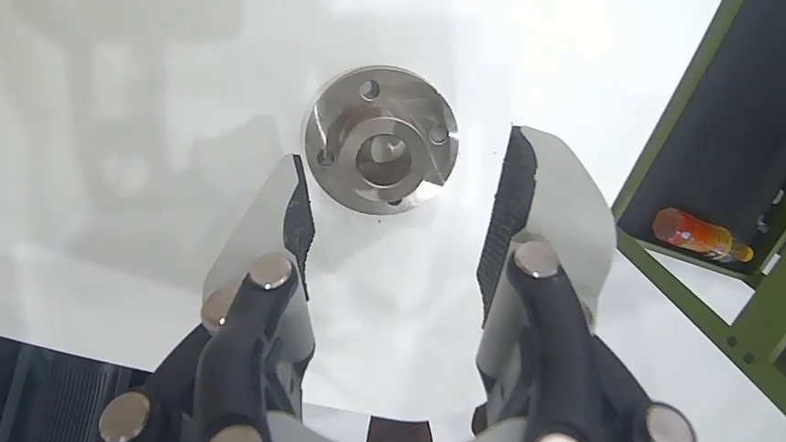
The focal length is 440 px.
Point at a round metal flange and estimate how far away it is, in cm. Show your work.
Location: (381, 133)
Endpoints: (305, 140), (457, 140)
Apparent span = 457 − 305 = 152 px
Actual span ≈ 5.5 cm
Depth = focal length × actual span ÷ apparent span = 440 × 5.5 ÷ 152 = 15.9 cm
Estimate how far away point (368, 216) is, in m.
0.179
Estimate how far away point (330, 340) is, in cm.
20.1
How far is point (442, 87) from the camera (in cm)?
16.2
